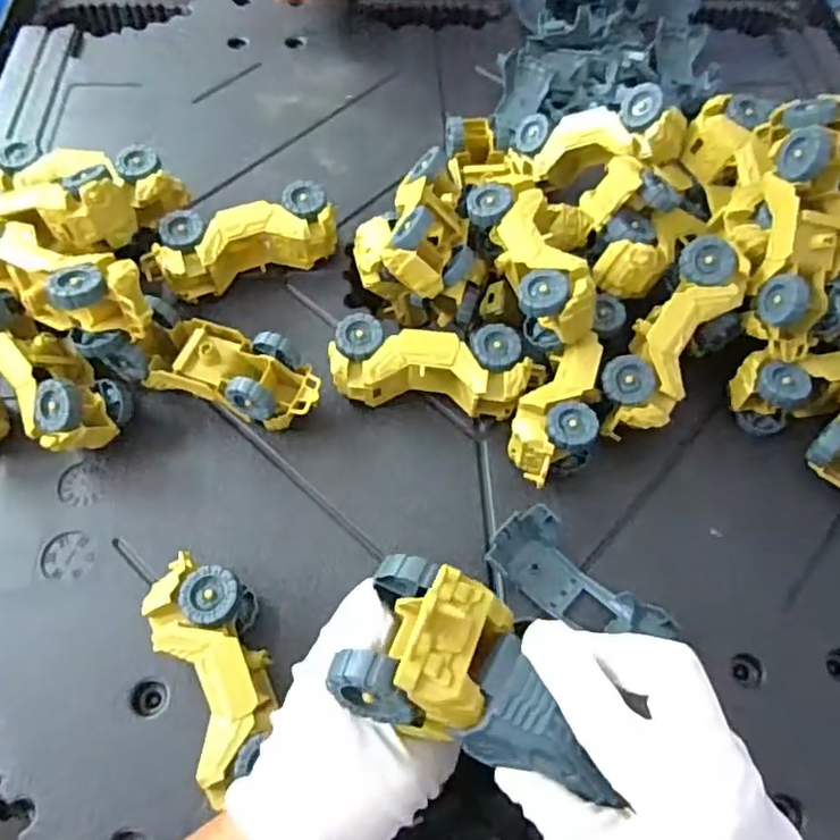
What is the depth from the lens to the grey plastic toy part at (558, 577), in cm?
49.3
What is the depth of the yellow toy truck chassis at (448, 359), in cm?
55.3
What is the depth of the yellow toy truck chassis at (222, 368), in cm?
54.9
